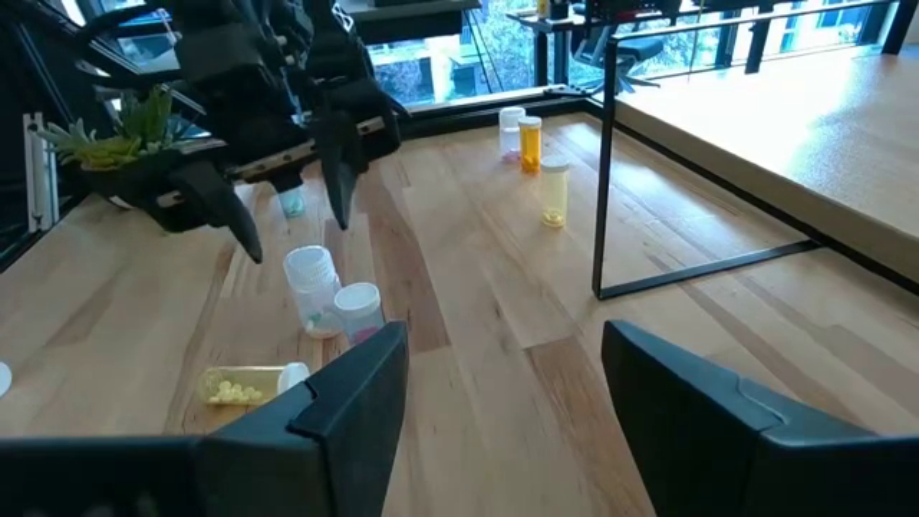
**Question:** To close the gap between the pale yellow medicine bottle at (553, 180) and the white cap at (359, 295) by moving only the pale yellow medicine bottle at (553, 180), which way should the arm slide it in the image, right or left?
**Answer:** Left

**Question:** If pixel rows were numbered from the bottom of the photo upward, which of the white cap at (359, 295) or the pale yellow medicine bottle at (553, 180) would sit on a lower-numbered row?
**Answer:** The white cap

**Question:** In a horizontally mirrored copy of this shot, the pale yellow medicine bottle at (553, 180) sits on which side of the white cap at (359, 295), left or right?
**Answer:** Left

